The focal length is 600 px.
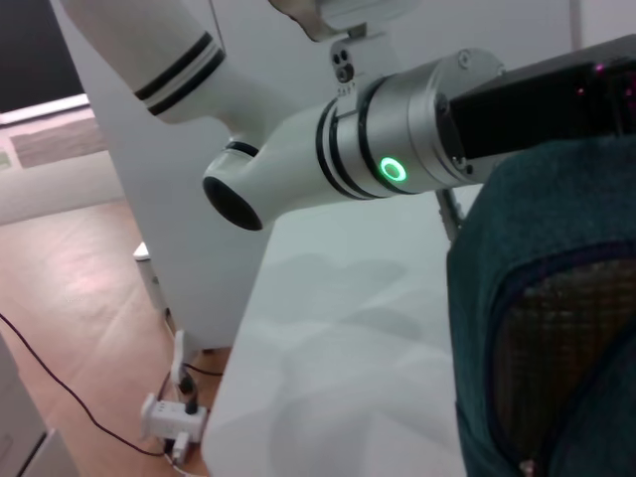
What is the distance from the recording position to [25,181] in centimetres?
331.0

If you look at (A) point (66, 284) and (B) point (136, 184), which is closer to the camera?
(B) point (136, 184)

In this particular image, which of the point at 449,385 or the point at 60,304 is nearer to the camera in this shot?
the point at 449,385

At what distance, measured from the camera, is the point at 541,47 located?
120.2cm

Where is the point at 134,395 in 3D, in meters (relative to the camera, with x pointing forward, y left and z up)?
(1.677, 0.526, -0.427)

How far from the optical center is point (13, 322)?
218.4cm

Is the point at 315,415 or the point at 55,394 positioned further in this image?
the point at 55,394

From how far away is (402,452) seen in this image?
1.125ft

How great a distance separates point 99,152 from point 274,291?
3.189 meters

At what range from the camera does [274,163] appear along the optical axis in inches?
15.31

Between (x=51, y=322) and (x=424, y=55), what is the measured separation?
5.293 feet

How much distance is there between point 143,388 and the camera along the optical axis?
1.696 meters

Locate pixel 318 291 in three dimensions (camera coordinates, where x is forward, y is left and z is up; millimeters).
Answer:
(518, 5, -44)

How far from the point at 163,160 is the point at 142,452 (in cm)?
71.8

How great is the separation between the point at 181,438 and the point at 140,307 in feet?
2.532

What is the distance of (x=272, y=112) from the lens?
16.14 inches

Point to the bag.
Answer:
(537, 298)

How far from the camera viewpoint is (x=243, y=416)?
39.4 cm
